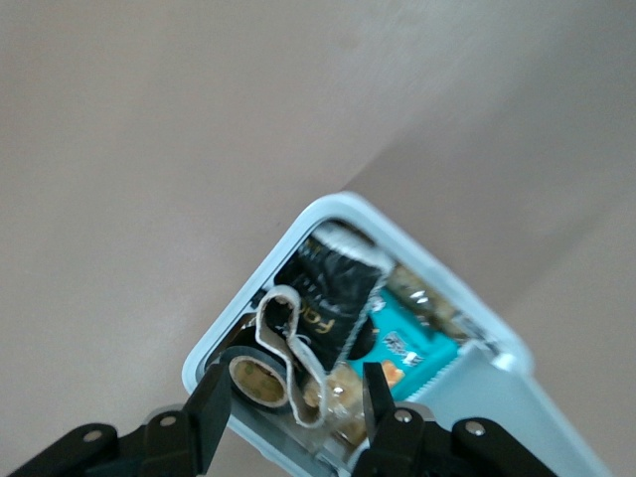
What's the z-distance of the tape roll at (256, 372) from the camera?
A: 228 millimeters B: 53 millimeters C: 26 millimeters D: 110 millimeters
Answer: A
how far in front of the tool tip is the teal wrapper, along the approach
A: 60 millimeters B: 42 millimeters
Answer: A
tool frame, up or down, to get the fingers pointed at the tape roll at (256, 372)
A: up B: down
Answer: B
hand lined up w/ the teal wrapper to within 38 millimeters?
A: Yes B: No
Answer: B
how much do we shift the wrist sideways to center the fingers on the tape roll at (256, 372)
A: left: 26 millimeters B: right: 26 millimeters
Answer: A
